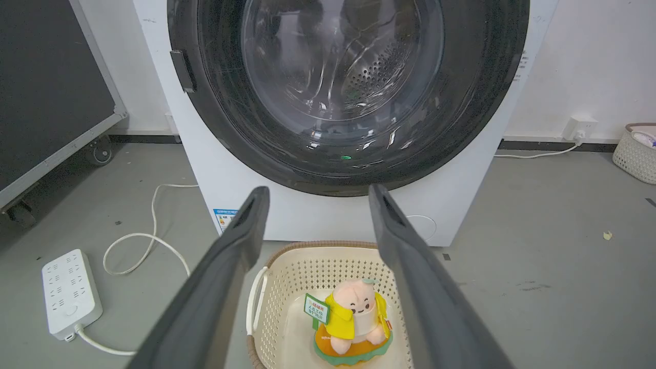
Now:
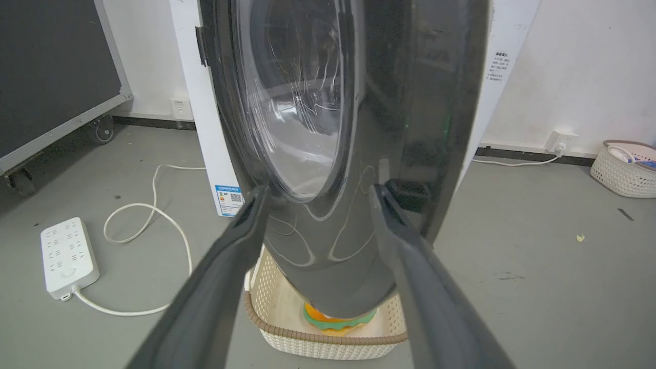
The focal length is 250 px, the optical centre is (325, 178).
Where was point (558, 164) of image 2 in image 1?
[577, 152]
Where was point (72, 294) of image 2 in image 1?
[75, 334]
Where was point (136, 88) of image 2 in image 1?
[131, 105]
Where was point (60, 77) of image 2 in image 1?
[49, 104]
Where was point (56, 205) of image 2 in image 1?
[57, 236]
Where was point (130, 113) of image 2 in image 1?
[127, 130]
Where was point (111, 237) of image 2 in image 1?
[112, 268]
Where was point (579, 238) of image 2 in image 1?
[606, 235]
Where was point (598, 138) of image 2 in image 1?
[619, 122]
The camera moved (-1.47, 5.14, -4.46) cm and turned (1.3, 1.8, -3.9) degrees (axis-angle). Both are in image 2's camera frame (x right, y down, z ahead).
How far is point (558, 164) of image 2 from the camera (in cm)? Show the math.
Match in image 1: (577, 152)
Lens distortion: too large to triangulate
Estimated depth ≈ 110.0 cm
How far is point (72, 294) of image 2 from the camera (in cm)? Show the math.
Match in image 1: (75, 334)
Lens distortion: too large to triangulate
Estimated depth ≈ 52.5 cm
